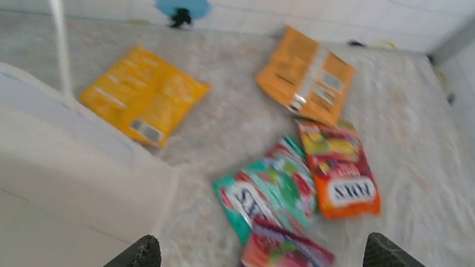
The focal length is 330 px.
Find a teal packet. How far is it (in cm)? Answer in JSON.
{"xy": [263, 191], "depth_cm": 44.9}
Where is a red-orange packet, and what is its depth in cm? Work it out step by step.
Position in the image: (341, 174)
Endpoints: (331, 128), (353, 216)
Apparent size = sqrt((353 - 331)^2 + (216 - 128)^2) = 91 px
Real size ≈ 14.6 cm
Distance from the camera = focal length * real size / apparent size = 330 * 14.6 / 91 = 52.9 cm
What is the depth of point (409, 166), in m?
0.615
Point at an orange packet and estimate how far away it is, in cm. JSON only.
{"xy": [308, 75], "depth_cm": 57.5}
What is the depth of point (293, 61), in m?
0.583
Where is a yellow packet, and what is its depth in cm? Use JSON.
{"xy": [144, 94], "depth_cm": 46.5}
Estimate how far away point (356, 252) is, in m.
0.500
